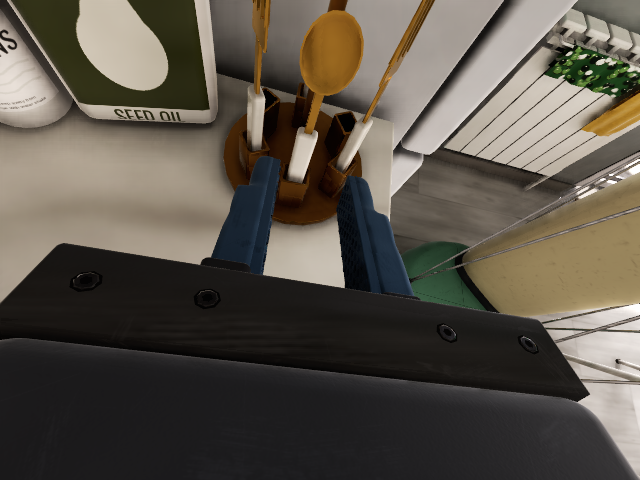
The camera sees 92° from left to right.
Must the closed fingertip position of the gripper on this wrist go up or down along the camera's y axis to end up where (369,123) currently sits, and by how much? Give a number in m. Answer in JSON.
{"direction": "up", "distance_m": 0.063}

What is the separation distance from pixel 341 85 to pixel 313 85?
0.02 meters

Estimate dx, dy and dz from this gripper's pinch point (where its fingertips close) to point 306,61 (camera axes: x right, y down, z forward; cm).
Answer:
(-0.2, -7.0, 1.7)

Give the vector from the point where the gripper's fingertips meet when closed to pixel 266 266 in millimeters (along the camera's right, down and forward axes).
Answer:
(-46, 52, 145)

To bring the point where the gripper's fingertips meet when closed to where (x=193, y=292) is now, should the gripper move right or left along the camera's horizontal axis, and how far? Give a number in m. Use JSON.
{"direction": "left", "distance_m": 0.019}

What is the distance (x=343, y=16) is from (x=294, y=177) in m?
0.14

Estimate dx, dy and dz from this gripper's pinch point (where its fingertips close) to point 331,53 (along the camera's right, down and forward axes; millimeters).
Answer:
(11, -73, 15)

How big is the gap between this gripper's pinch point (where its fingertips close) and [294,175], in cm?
12.2

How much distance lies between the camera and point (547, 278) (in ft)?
2.81

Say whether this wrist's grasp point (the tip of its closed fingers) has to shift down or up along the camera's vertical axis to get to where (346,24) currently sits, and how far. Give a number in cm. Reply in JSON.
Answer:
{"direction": "up", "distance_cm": 7.6}

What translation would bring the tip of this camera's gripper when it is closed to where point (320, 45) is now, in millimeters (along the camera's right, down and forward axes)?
(5, -74, 10)

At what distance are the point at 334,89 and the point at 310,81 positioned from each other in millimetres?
15

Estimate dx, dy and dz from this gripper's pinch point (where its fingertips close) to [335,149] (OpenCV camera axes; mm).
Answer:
(21, -69, 176)

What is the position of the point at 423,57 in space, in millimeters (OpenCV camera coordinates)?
(111, -197, 335)

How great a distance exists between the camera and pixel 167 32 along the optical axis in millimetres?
227

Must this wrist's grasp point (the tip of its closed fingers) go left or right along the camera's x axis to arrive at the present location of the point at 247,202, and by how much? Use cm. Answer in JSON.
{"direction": "left", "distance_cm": 2.0}

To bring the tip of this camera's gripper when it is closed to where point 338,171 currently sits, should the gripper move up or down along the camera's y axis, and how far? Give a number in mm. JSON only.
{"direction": "up", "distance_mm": 36}

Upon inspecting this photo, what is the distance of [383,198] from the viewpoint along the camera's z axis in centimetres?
35.1

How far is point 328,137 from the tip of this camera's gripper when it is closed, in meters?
0.20

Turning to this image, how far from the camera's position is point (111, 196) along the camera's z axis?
0.28m
